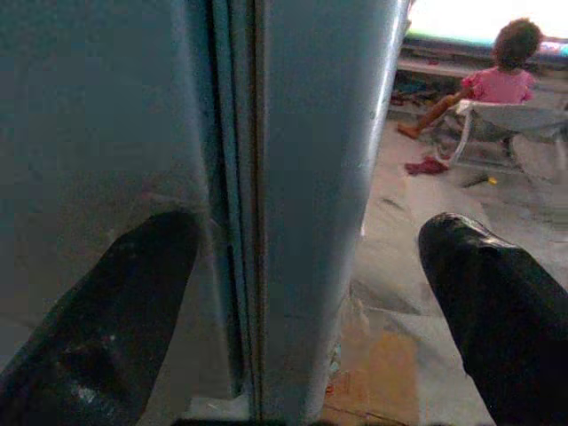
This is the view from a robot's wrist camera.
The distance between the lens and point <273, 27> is 6.6 cm.
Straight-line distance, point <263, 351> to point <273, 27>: 11.1 cm.
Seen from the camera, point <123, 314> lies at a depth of 6.2 cm.
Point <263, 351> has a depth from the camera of 13.5 cm.
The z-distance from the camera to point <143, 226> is 8.8 cm.
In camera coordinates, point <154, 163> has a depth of 8.5 cm.
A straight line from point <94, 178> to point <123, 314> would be 4.2 cm long.
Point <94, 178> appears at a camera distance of 8.9 cm.
